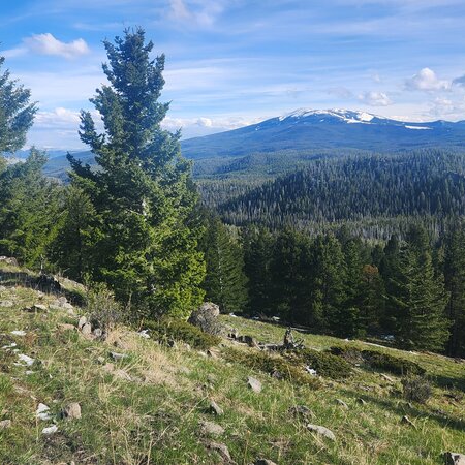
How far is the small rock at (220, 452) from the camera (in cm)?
561.3
